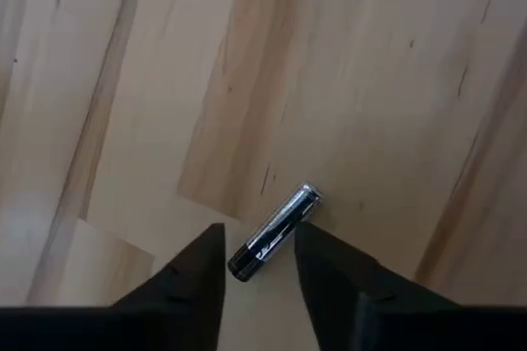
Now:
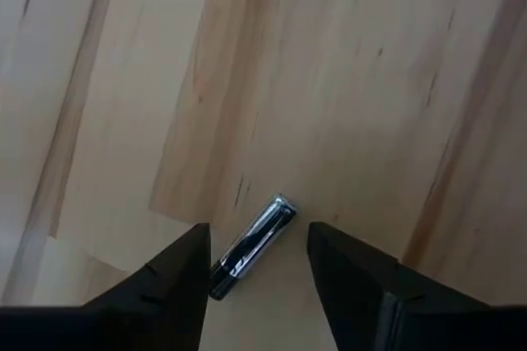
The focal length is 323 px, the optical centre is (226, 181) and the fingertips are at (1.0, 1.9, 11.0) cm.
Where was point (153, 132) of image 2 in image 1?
[182, 122]
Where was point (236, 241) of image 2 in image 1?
[262, 225]
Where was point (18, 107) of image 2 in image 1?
[50, 96]
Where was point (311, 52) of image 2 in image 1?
[341, 45]
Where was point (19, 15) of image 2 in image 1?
[52, 8]
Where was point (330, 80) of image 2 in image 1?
[359, 72]
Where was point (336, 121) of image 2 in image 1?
[363, 113]
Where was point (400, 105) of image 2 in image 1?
[429, 98]
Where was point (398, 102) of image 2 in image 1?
[427, 95]
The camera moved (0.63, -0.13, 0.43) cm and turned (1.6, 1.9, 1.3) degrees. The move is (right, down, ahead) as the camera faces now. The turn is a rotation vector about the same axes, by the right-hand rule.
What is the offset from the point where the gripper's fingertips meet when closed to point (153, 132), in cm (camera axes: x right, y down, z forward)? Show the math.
Same point in image 1: (182, 122)
Lens distortion: small
With the camera's turn undone = (182, 122) rotated by (-1.6, -1.9, -1.3) degrees = (170, 132)
Parallax in x = 170 - 153 = 17 px
Pixels from centre = 170 - 226 = -56 px
Depth = (focal length × move right - pixels from centre × move ahead) / parallax = (323 × 0.63 - (-56) × 0.43) / 17 = (203.49 - (-24.08)) / 17 = 227.57 / 17 = 13.4 cm
Right of the camera = (x - centre x) × depth / focal length = (153 - 226) × 13.4 / 323 = -3.0 cm
Down from the camera = (y - centre y) × depth / focal length = (132 - 181) × 13.4 / 323 = -2.0 cm
Offset = (right, down, depth) - fingertips = (-3.0, -2.0, 13.4) - (1.0, 1.9, 11.0) = (-4.0, -3.9, 2.4) cm
Would closing now pinch that exact spot? no
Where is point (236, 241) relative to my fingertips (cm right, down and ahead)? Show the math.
Same point in image 1: (262, 225)
Lens distortion: small, but the point shifts too little to triangulate reliably
Estimated depth ≈ 11.8 cm
Right of the camera = (x - centre x) × depth / focal length = (236 - 226) × 11.8 / 323 = 0.4 cm
Down from the camera = (y - centre y) × depth / focal length = (241 - 181) × 11.8 / 323 = 2.2 cm
Offset = (right, down, depth) - fingertips = (0.4, 2.2, 11.8) - (1.0, 1.9, 11.0) = (-0.6, 0.3, 0.8) cm
Would closing now pinch that exact spot? maybe
